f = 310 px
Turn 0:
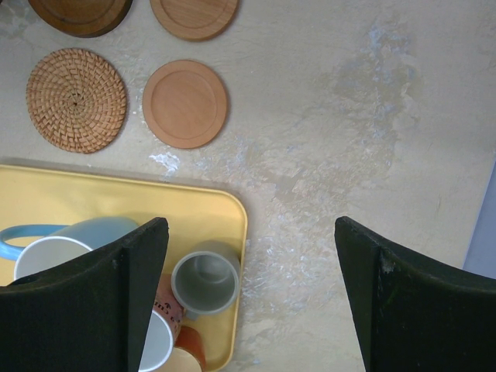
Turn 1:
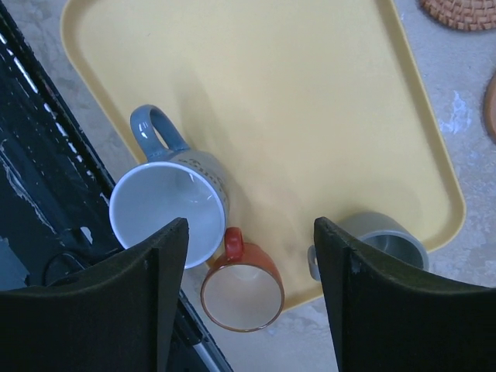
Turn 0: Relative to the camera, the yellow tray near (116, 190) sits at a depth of 33.7 cm.
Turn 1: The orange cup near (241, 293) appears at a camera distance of 23.9 cm.
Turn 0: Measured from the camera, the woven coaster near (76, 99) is 32.0 cm away.
